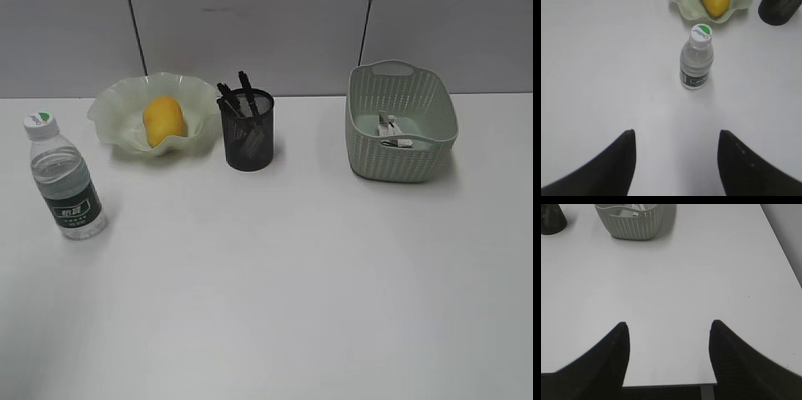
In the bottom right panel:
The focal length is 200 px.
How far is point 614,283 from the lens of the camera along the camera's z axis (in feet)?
1.383

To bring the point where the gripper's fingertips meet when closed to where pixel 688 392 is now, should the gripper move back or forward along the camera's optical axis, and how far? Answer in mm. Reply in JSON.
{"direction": "forward", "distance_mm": 182}

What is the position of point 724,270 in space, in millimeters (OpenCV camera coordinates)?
(113, -52, 435)

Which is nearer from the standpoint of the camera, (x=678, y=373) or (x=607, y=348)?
(x=607, y=348)

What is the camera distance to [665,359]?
329 mm

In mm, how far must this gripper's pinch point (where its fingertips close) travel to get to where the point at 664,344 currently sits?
230

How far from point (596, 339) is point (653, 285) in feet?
0.492

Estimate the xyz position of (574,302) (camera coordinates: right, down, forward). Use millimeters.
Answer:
(-192, 15, 397)

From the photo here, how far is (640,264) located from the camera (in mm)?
451

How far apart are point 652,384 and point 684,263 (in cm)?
25.6

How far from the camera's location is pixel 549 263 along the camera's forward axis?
457 mm

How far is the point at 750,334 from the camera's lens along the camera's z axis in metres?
0.350

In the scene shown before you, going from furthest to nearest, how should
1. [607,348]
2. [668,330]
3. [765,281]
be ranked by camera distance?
1. [765,281]
2. [668,330]
3. [607,348]

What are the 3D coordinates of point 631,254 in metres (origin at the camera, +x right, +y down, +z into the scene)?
(-0.095, -0.095, 0.471)

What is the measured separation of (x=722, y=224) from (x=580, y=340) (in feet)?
1.407

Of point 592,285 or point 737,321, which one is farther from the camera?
point 592,285

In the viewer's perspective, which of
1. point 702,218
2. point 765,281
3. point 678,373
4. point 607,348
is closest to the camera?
point 607,348

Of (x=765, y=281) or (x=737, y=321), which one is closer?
(x=737, y=321)

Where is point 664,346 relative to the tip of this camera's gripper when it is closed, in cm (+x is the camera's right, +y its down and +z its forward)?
(-1.2, 6.3, 22.0)

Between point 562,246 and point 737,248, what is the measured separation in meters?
0.418

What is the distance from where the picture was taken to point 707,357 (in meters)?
0.330

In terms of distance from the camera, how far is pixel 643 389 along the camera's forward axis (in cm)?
30.8

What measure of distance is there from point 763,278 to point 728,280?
0.075 metres

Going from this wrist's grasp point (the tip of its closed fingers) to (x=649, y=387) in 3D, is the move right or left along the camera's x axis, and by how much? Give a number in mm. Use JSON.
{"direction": "left", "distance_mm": 33}

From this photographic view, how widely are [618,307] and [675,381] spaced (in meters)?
0.173

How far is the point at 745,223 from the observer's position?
0.526 meters

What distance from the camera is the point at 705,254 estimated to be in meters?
0.465
